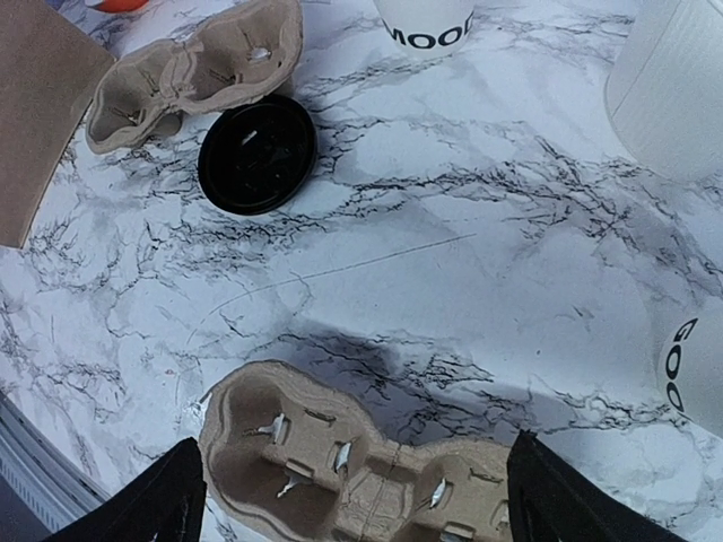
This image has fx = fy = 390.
> I'd like to know the distance between the surface at <488, 273> and the surface at <593, 210>. I need it in mm. No need to be exact. Use a full sentence.
The segment joining the surface at <488, 273> and the surface at <593, 210> has a length of 81 millimetres.
> I need to know: is the surface at <99, 77> nearer the camera than the surface at <593, 210> is? Reply YES or NO.
NO
> The surface at <196, 488> from the surface at <258, 340>, distance (mm)? No need to be exact. Use a full sentence.
The surface at <196, 488> and the surface at <258, 340> sit about 167 millimetres from each other.
> Which one is farther, camera-wise: the surface at <488, 273> or the surface at <196, 488>? Use a full sentence.
Measured from the camera, the farther of the surface at <488, 273> and the surface at <196, 488> is the surface at <488, 273>.
> Work out which of the surface at <576, 518> and the surface at <301, 273> is closer to the camera. Use a full sentence.
Of the two, the surface at <576, 518> and the surface at <301, 273>, the one nearest the camera is the surface at <576, 518>.
